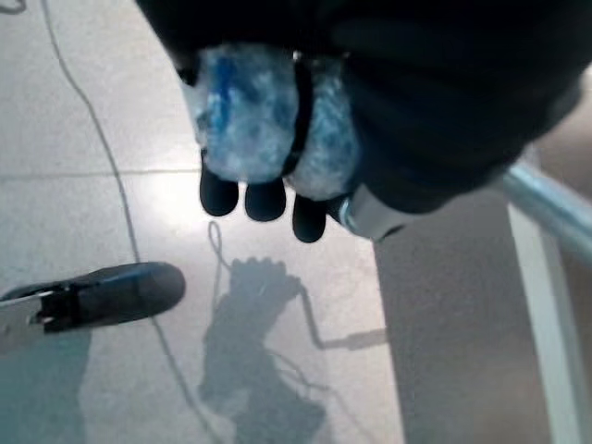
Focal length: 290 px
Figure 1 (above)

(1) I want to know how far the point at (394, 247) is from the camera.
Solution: The point at (394, 247) sits about 47.8 centimeters away.
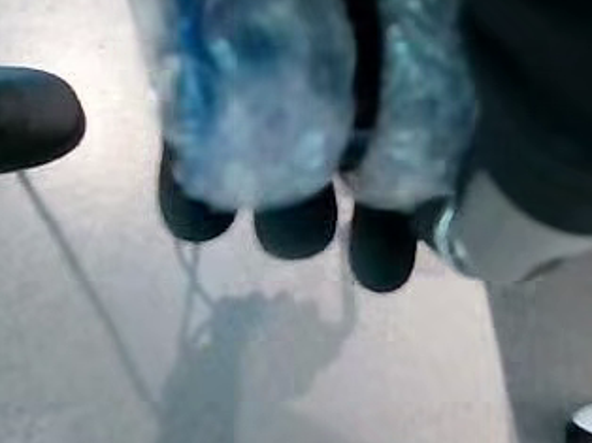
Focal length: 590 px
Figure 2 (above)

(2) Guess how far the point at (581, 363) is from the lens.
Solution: It's roughly 51.5 centimeters from the lens.
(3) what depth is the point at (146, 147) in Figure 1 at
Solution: The point at (146, 147) in Figure 1 sits about 39.9 centimeters away.
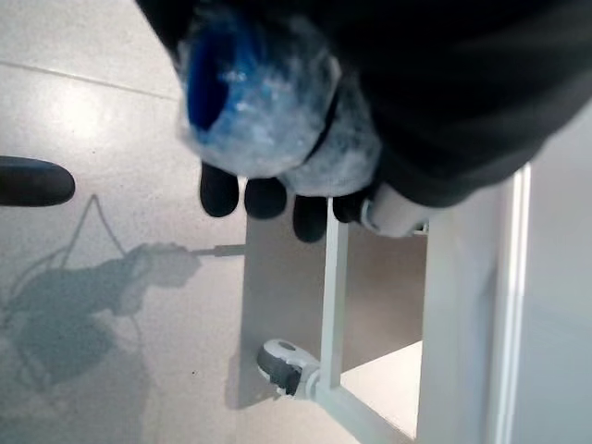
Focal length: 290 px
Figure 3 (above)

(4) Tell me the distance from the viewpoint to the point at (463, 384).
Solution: Roughly 25.0 centimeters from the viewpoint.
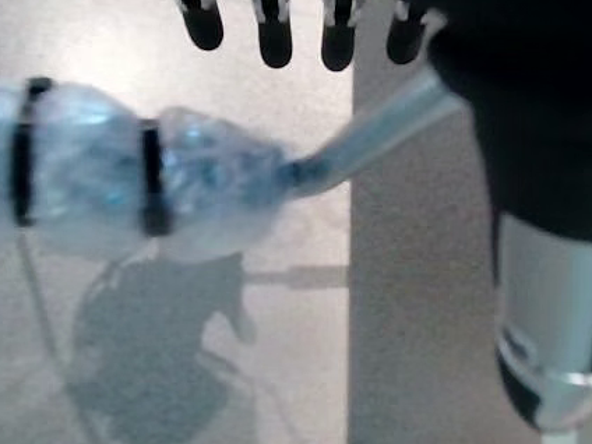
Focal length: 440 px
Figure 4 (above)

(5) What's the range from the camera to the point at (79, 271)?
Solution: That's 38.5 centimeters.
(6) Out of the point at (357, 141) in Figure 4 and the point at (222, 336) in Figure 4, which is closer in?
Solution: The point at (357, 141) in Figure 4 is nearer.
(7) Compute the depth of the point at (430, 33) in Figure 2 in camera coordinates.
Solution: It's 9.1 centimeters away.
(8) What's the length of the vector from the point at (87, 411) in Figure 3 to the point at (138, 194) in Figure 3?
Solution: 37.2 centimeters
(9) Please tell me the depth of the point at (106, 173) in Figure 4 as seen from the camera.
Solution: Around 13.2 centimeters.
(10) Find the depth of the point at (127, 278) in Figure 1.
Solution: The depth is 34.0 centimeters.
